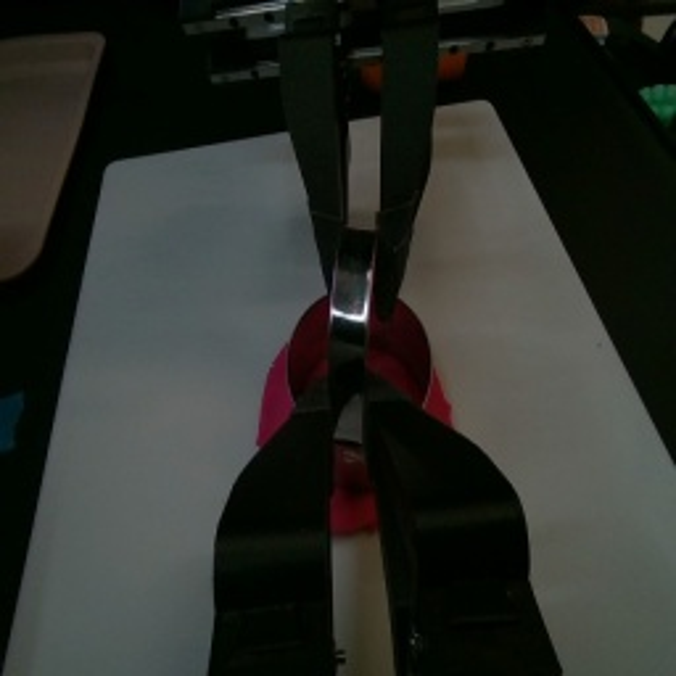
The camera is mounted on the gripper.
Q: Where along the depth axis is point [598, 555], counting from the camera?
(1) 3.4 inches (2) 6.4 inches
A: (2) 6.4 inches
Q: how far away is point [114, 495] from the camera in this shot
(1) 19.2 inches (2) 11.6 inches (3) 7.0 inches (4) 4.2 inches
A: (3) 7.0 inches
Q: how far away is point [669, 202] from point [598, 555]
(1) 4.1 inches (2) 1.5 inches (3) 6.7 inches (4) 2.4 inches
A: (3) 6.7 inches
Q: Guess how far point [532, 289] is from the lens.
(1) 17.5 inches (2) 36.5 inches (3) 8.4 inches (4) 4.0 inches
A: (3) 8.4 inches
